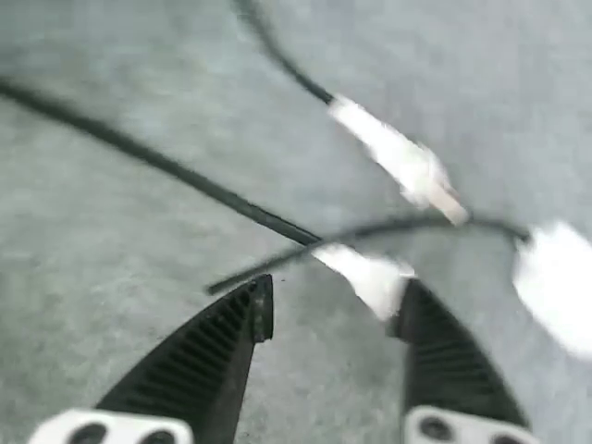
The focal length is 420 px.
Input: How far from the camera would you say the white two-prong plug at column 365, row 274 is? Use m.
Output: 0.160 metres.
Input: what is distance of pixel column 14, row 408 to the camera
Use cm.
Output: 17.8 centimetres.
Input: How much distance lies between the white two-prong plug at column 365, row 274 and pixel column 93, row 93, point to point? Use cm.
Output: 11.2 centimetres.
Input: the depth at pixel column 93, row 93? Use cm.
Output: 13.2 centimetres.
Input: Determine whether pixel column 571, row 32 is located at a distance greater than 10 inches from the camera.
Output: No.
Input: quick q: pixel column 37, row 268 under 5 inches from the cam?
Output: No.
